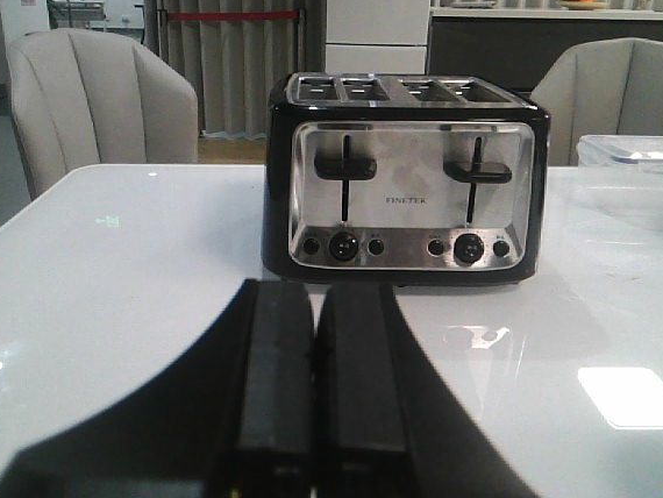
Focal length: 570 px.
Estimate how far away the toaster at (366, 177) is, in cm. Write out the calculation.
True span ≈ 25.4 cm
Edge pixels: (265, 175), (545, 183)
Span in pixels = √((545 - 265)² + (183 - 175)²) = 280 px
Depth = focal length × true span / span in pixels = 570 × 25.4 / 280 = 51.7 cm
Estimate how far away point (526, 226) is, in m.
0.525
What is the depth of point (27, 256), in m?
0.600
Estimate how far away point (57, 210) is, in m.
0.729
